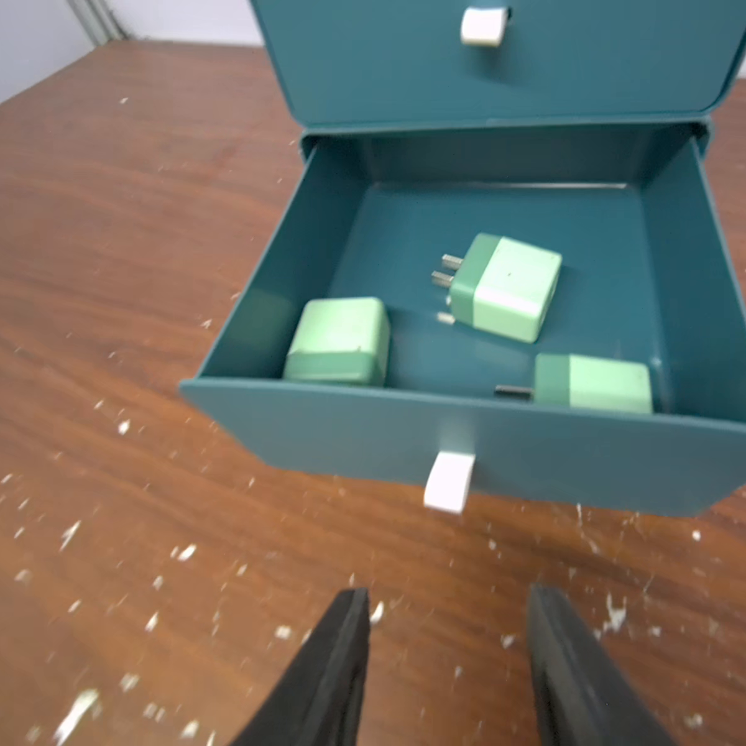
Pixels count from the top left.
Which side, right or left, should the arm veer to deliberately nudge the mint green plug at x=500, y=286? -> Right
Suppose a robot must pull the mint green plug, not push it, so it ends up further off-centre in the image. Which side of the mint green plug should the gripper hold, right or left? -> Right
